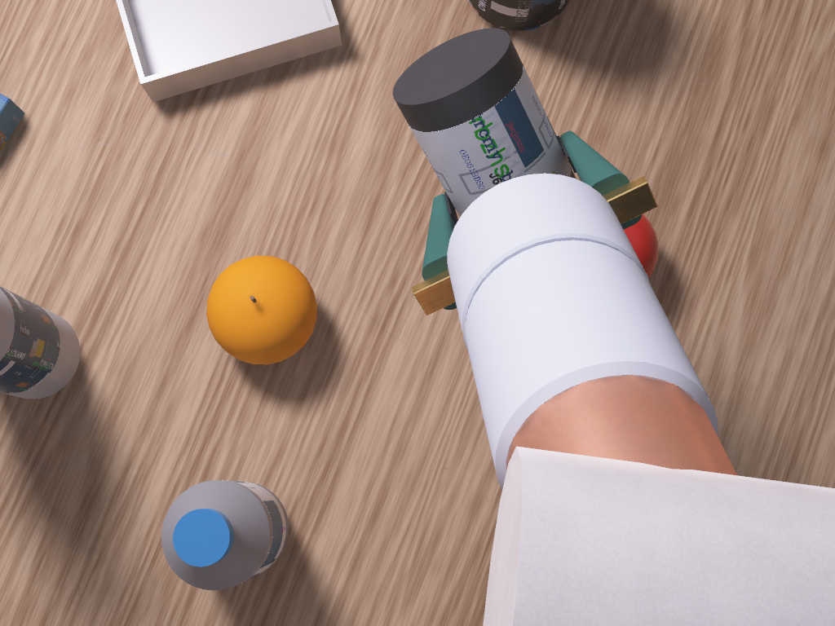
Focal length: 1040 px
The bottle at [478, 116] has a depth from the camera of 456 mm.
The estimated depth of the surface at [495, 231] from the camera is 399 mm.
The surface at [68, 413] lies at roughly 688 mm from the camera.
Comparing the surface at [39, 437] with the surface at [638, 466], the nearer to the camera is the surface at [638, 466].
